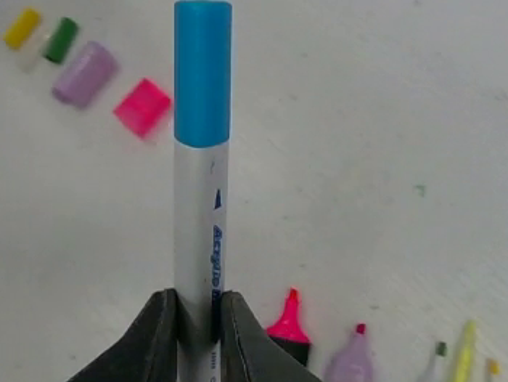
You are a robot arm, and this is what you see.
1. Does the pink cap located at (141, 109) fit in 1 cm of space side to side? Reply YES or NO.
NO.
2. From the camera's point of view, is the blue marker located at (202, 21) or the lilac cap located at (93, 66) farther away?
The lilac cap.
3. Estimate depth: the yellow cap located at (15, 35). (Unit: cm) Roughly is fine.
39 cm.
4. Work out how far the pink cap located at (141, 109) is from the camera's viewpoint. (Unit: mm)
351 mm.
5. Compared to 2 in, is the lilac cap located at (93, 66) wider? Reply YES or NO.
NO.
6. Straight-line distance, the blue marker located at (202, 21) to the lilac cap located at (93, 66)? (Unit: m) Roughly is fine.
0.26 m.
